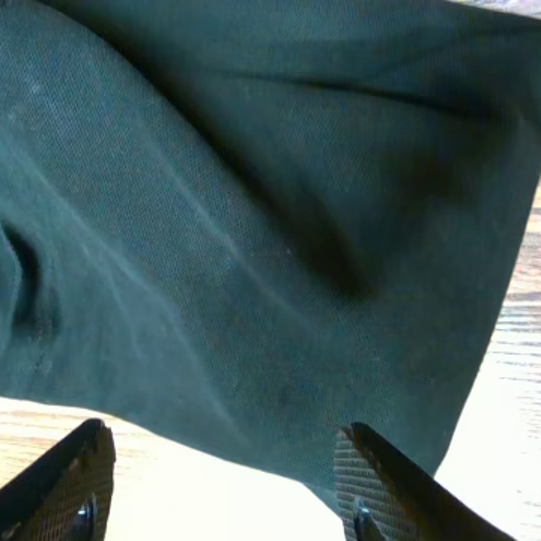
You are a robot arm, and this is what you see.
[INFO] sideways alignment to the black cloth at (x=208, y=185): left by 0.5 centimeters
[INFO] forward reach from the fingertips to the black cloth: 6.8 centimeters
